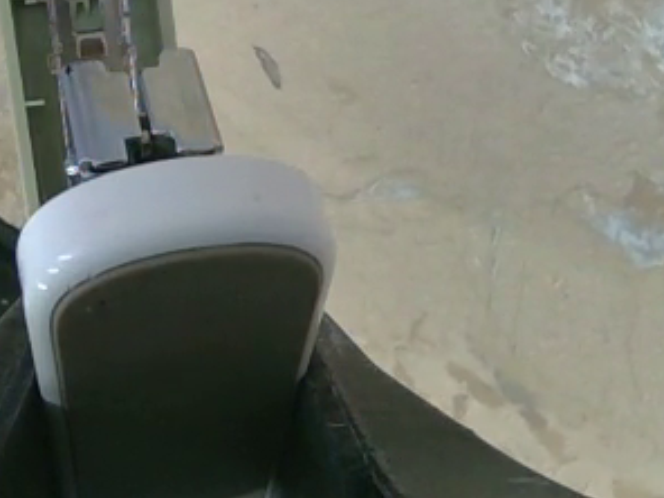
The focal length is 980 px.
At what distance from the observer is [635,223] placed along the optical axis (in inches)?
9.61

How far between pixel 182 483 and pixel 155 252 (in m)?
0.044

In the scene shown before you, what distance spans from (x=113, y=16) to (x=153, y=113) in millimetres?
54

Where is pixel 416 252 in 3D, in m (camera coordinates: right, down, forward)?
(0.023, 0.001, 0.292)

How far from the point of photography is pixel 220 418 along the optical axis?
0.110 m

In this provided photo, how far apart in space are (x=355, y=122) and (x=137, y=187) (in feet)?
0.648

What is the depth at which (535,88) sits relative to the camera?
241 mm

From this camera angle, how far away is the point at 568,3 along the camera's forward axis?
8.88 inches

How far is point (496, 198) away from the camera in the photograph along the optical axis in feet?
0.866

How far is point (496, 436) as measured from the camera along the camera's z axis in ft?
1.014

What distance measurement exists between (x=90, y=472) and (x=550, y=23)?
0.162 meters

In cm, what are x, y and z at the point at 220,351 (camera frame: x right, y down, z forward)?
(-1.2, 1.0, 10.0)

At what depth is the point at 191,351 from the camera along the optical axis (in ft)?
0.323

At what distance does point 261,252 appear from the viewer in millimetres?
90

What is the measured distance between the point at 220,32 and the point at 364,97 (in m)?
0.052

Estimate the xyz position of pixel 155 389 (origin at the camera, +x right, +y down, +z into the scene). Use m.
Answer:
(-0.019, 0.015, 0.102)

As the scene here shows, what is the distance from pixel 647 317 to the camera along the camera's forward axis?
0.842 ft

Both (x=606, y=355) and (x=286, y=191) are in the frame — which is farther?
(x=606, y=355)

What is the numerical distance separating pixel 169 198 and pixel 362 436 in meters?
0.027
